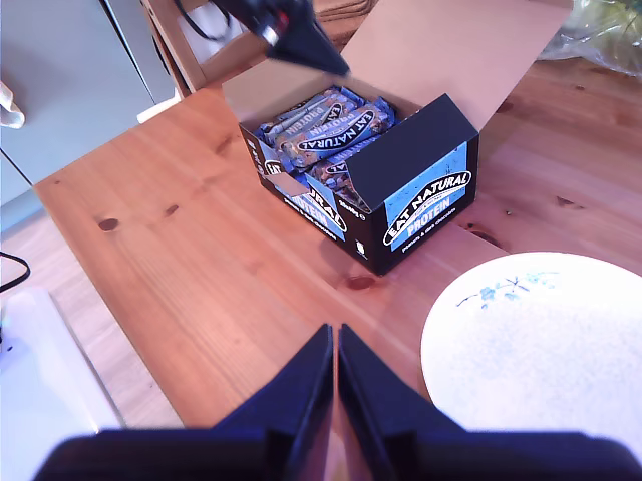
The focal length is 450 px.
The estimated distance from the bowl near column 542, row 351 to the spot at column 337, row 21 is 67.7 cm.
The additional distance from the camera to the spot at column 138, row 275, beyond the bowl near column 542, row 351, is 16.3 cm.
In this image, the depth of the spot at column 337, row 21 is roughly 81.1 cm.
